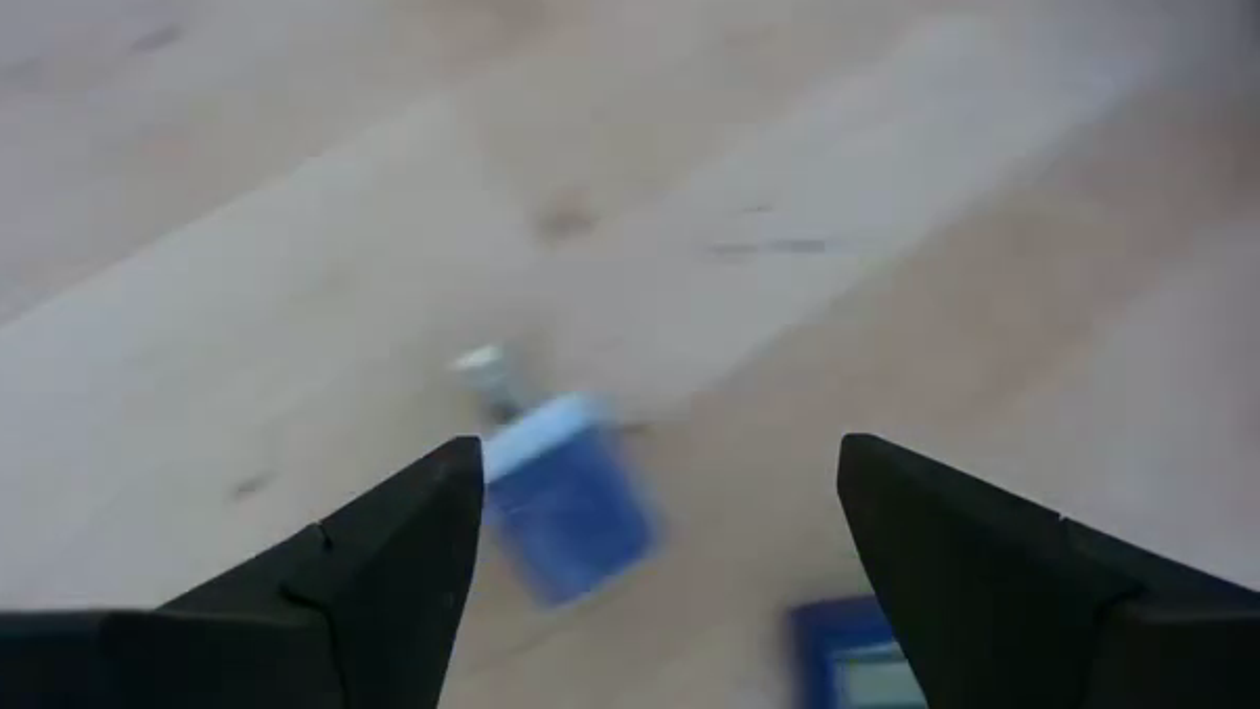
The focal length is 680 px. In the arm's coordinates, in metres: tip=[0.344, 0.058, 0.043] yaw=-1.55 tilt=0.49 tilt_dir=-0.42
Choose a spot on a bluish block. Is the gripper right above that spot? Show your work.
Bluish block: pixel (564, 505)
Spot straight below the gripper: (592, 441)
Gap right in the image ~ -0.009 m
Gap up in the image ~ -0.013 m
Image right, in the arm's axes = (cos(yaw), sin(yaw)) = (cos(-1.55), sin(-1.55)) = (0.021, -1.000)
Image up, in the arm's axes = (-sin(yaw), cos(yaw)) = (1.000, 0.021)
Move = gap right * image right + gap up * image up = -0.009 * (0.021, -1.000) + (-0.013) * (1.000, 0.021) = (-0.013, 0.009) m
Target = tip + move = (0.344, 0.058) + (-0.013, 0.009) = (0.331, 0.067) m
Distance to move = sqrt((-0.013)**2 + 0.009**2) = 0.016 m
Lined up (within 0.02 m)? 0.016 < 0.02, so yes
